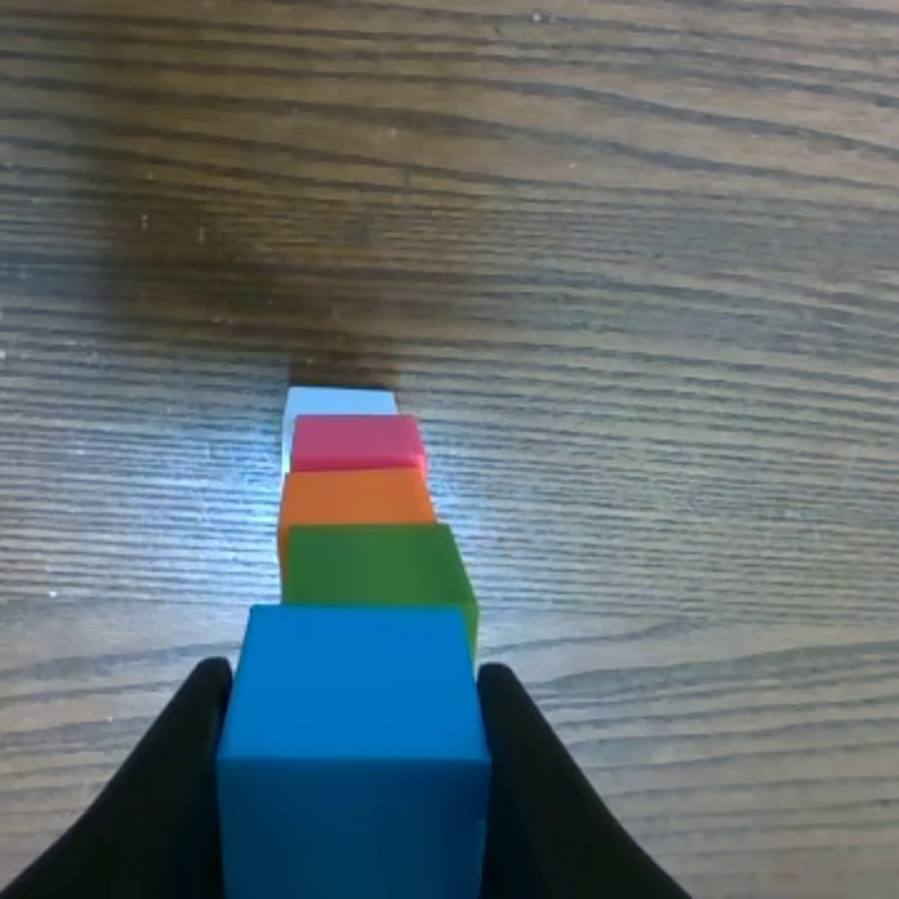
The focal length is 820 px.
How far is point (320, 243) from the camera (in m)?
0.191
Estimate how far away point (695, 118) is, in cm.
18.4
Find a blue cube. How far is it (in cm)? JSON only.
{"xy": [355, 760], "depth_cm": 7.4}
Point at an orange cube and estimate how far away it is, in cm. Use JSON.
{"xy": [333, 498], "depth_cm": 13.4}
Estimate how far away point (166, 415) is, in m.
0.203
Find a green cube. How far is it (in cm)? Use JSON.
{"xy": [355, 563], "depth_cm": 11.5}
